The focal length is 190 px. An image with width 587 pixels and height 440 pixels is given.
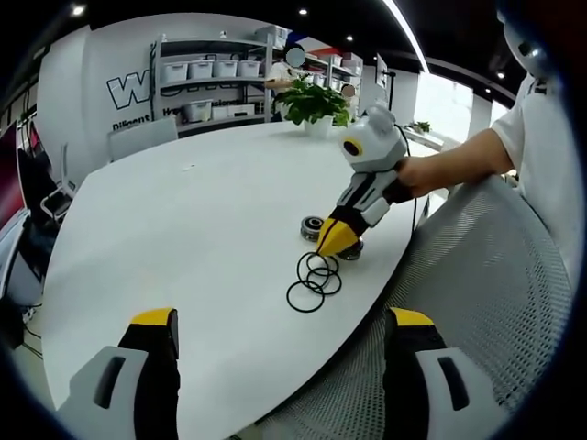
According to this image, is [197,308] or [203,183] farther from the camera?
[203,183]

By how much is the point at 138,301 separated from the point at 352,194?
0.31 metres

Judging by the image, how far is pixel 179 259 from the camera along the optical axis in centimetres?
24.2

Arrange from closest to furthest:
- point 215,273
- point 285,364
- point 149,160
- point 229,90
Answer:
point 285,364, point 215,273, point 149,160, point 229,90

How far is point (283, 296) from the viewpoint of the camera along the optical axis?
212 millimetres

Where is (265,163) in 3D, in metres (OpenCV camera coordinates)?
(-0.072, -0.176, 0.553)

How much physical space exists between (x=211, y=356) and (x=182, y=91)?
285.3 cm

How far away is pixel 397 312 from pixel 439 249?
0.21 m

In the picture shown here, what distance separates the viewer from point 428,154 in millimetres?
1055

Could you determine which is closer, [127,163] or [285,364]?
[285,364]

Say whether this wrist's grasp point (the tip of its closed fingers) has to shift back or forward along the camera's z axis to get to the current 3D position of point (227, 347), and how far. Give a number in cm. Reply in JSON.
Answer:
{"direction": "forward", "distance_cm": 4.1}

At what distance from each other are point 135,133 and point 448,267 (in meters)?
1.42

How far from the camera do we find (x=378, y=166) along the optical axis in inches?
8.32

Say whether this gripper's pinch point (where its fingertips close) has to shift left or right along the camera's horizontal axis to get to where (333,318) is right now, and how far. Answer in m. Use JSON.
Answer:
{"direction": "right", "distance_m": 0.044}

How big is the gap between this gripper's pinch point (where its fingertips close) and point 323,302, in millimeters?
103

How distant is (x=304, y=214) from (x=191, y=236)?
0.648 ft

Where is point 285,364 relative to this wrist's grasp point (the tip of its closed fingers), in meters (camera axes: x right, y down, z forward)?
(-0.007, 0.074, 0.032)

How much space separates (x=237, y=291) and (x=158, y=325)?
0.14 m

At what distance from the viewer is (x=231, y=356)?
150 mm

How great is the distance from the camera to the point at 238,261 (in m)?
0.25

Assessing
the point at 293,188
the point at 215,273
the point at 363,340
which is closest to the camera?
the point at 363,340

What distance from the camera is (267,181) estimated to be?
45.2cm

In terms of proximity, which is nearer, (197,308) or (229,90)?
(197,308)

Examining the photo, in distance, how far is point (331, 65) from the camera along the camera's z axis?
2.61 m

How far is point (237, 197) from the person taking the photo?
1.260ft

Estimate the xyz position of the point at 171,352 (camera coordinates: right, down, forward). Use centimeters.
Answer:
(-5.8, 6.4, 6.7)

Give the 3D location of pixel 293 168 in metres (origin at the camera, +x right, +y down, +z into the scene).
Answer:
(0.011, -0.155, 0.533)
